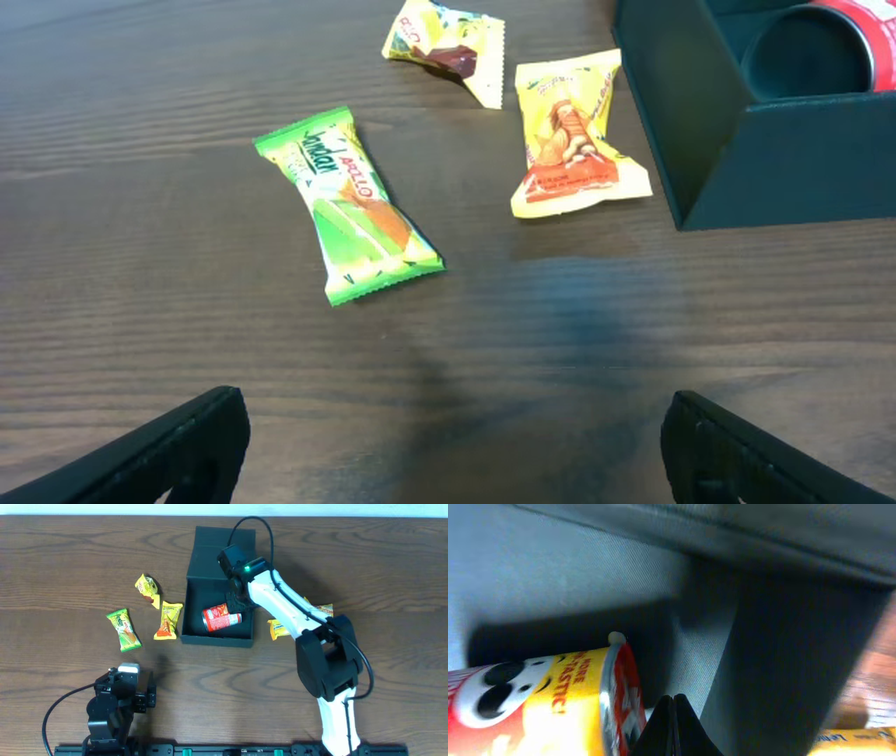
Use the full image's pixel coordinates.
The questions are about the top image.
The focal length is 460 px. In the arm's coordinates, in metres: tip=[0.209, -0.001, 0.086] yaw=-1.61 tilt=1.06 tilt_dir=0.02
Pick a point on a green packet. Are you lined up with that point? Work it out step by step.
Green packet: pixel (351, 208)
Spot straight below the gripper: (477, 483)
Offset right in the picture ~ -0.057 m
Offset up in the picture ~ 0.118 m
Picture right, in the arm's axes = (cos(yaw), sin(yaw)) = (cos(-1.61), sin(-1.61)) = (-0.039, -0.999)
Picture up, in the arm's axes = (-sin(yaw), cos(yaw)) = (0.999, -0.039)
Move = offset right * picture right + offset up * picture up = -0.057 * (-0.039, -0.999) + 0.118 * (0.999, -0.039) = (0.120, 0.052) m
Target = tip + move = (0.209, -0.001) + (0.120, 0.052) = (0.329, 0.051) m
Length of the move = sqrt(0.120**2 + 0.052**2) = 0.131 m
Lined up (within 0.02 m)? 0.131 >= 0.02, so no
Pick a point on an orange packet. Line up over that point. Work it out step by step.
Orange packet: pixel (572, 133)
Spot straight below the gripper: (477, 483)
Offset right in the picture ~ 0.054 m
Offset up in the picture ~ 0.150 m
Picture right, in the arm's axes = (cos(yaw), sin(yaw)) = (cos(-1.61), sin(-1.61)) = (-0.039, -0.999)
Picture up, in the arm's axes = (-sin(yaw), cos(yaw)) = (0.999, -0.039)
Move = offset right * picture right + offset up * picture up = 0.054 * (-0.039, -0.999) + 0.150 * (0.999, -0.039) = (0.148, -0.060) m
Target = tip + move = (0.209, -0.001) + (0.148, -0.060) = (0.357, -0.061) m
Length of the move = sqrt(0.148**2 + (-0.060)**2) = 0.160 m
Lined up before moving (within 0.02 m)? 0.160 >= 0.02, so no
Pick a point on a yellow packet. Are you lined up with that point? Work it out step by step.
Yellow packet: pixel (447, 34)
Spot straight below the gripper: (477, 483)
Offset right in the picture ~ -0.010 m
Offset up in the picture ~ 0.255 m
Picture right, in the arm's axes = (cos(yaw), sin(yaw)) = (cos(-1.61), sin(-1.61)) = (-0.039, -0.999)
Picture up, in the arm's axes = (-sin(yaw), cos(yaw)) = (0.999, -0.039)
Move = offset right * picture right + offset up * picture up = -0.010 * (-0.039, -0.999) + 0.255 * (0.999, -0.039) = (0.255, 0.000) m
Target = tip + move = (0.209, -0.001) + (0.255, 0.000) = (0.464, -0.001) m
Length of the move = sqrt(0.255**2 + 0.000**2) = 0.255 m
Lined up (within 0.02 m)? 0.255 >= 0.02, so no
